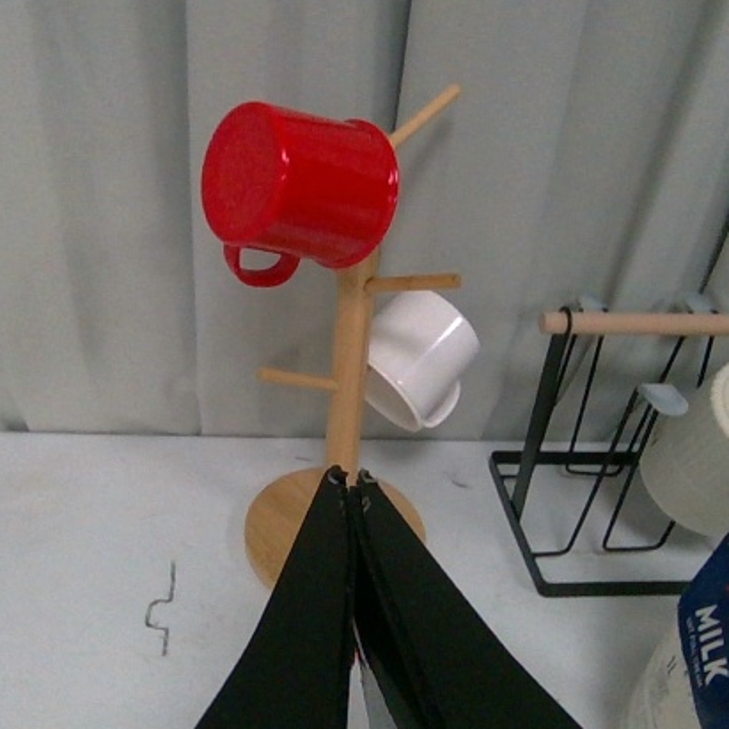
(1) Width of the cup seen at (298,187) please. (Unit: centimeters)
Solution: 9.0
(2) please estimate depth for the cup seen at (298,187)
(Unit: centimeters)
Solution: 30.8
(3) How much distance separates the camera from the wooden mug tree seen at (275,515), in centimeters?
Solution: 50.4
